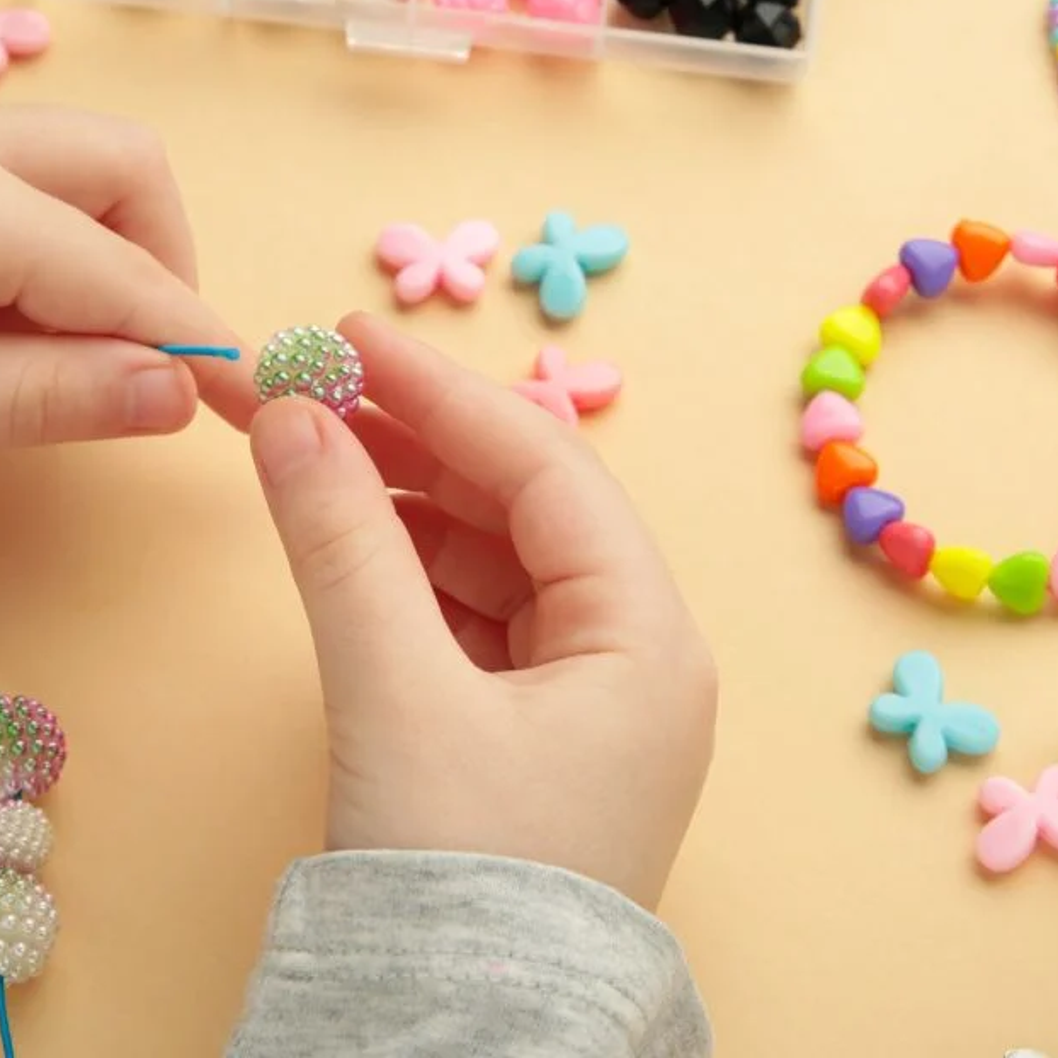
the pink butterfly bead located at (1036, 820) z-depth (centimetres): 47.1
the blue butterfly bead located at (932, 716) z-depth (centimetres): 47.7
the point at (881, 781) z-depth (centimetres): 47.7
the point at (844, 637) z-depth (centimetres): 48.8
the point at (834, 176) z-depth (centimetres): 53.0
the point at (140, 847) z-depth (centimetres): 46.2
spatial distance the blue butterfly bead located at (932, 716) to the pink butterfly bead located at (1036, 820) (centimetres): 2.4
